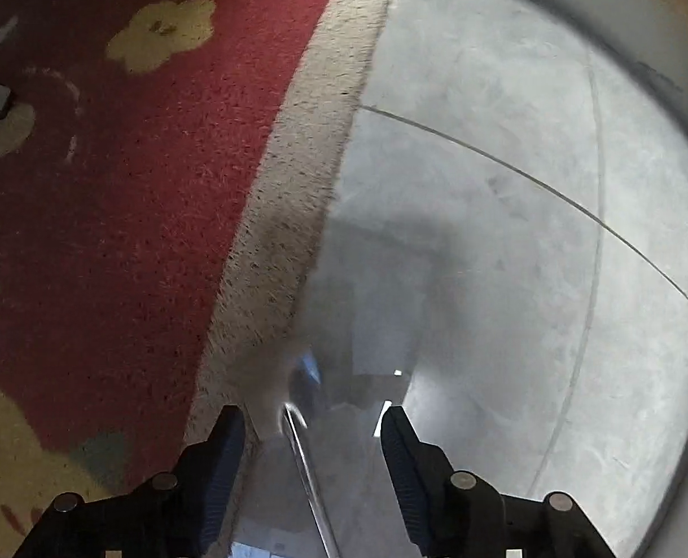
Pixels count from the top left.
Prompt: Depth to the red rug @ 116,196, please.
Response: The depth is 0.174 meters.

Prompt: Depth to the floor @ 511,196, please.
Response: The depth is 0.190 meters.

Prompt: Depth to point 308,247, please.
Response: The depth is 0.183 meters.

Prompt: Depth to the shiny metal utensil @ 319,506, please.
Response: The depth is 0.169 meters.

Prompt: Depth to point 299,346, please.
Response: The depth is 0.180 meters.

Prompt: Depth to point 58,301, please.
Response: The depth is 0.164 meters.

